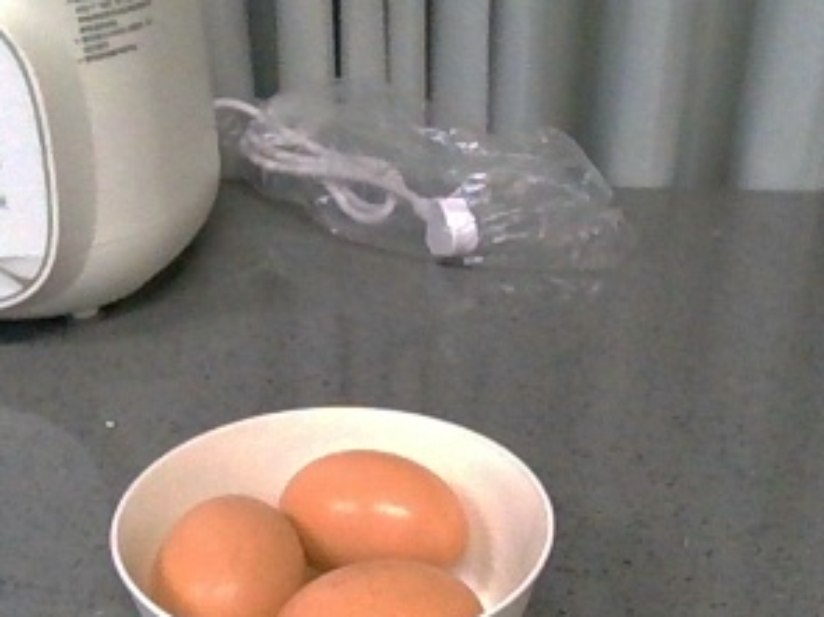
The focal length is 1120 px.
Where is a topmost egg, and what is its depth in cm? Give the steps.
Location: (361, 503)
Endpoints: (283, 510), (462, 506)
Apparent size = √((462 - 283)² + (510 - 506)²) = 179 px
Real size ≈ 5.2 cm
Depth = focal length × real size / apparent size = 1120 × 5.2 / 179 = 32.5 cm
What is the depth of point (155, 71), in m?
0.49
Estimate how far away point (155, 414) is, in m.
0.45
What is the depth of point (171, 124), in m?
0.51
